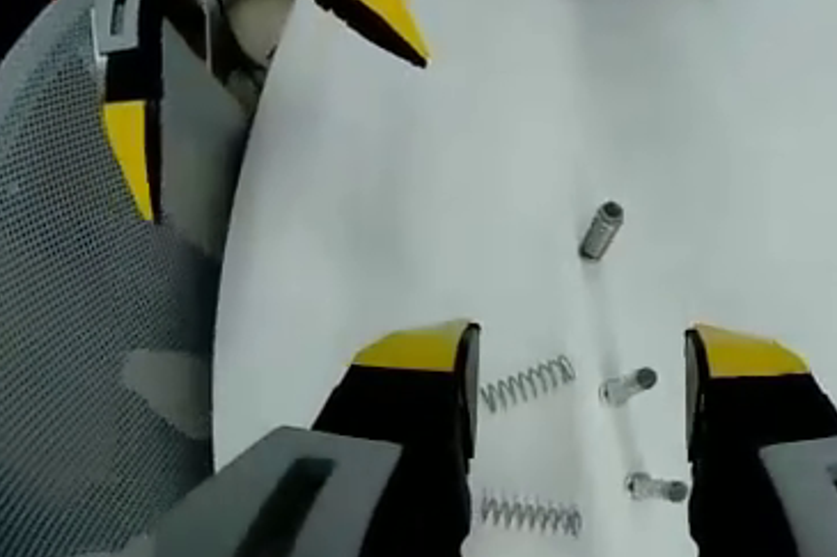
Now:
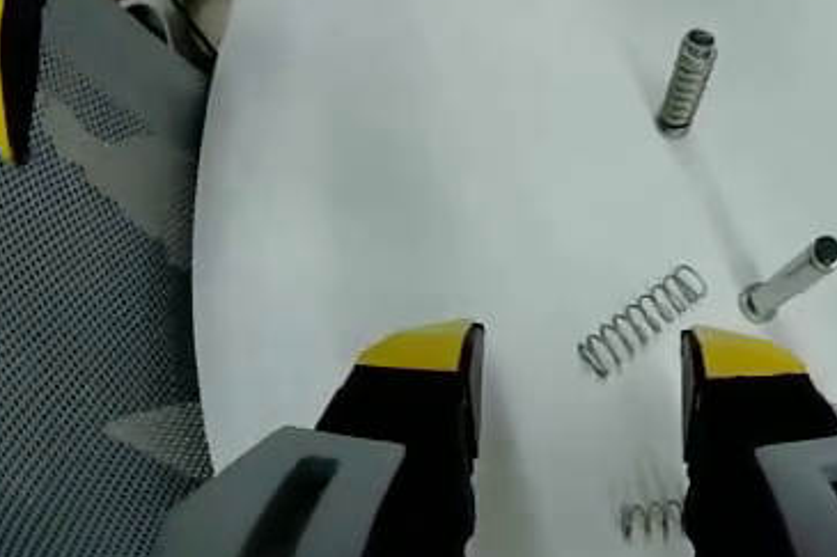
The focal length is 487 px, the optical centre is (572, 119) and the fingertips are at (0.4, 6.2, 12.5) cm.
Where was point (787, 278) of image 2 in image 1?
[629, 384]
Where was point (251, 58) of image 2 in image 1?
[288, 114]
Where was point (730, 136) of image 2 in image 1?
[631, 270]
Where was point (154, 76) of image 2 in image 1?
[209, 111]
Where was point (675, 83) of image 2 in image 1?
[592, 230]
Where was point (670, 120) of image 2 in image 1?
[588, 250]
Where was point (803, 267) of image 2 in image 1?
[634, 382]
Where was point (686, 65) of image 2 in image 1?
[598, 225]
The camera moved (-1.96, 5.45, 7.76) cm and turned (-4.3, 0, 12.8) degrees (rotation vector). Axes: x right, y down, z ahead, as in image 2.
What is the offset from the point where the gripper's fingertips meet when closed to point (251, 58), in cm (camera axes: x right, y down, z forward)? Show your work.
Match in image 1: (288, 114)
Lens distortion: too large to triangulate
Estimated depth ≈ 24.7 cm
Right of the camera ≈ -19.5 cm
Down from the camera ≈ -3.7 cm
Offset = (right, down, depth) − fingertips = (-19.5, -3.7, 24.7) − (0.4, 6.2, 12.5) = (-19.9, -9.9, 12.2) cm
Between the fingers? no
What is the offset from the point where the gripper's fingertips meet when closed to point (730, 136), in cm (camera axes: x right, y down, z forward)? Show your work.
Match in image 1: (631, 270)
Lens distortion: too large to triangulate
Estimated depth ≈ 22.7 cm
Right of the camera ≈ 7.7 cm
Down from the camera ≈ 0.8 cm
Offset = (right, down, depth) − fingertips = (7.7, 0.8, 22.7) − (0.4, 6.2, 12.5) = (7.3, -5.4, 10.2) cm
Between the fingers? no
